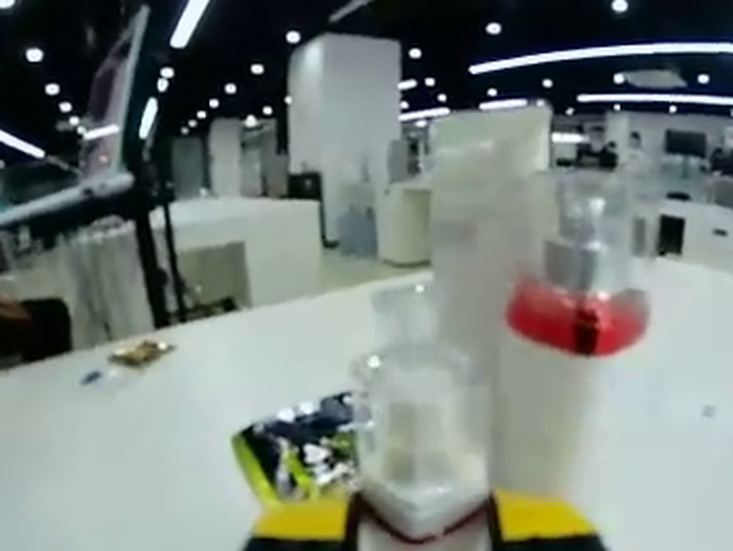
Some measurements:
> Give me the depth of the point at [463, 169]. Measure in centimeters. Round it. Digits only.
15
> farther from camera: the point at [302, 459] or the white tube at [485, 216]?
point at [302, 459]
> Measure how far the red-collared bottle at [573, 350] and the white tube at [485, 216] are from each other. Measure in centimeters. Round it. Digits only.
6
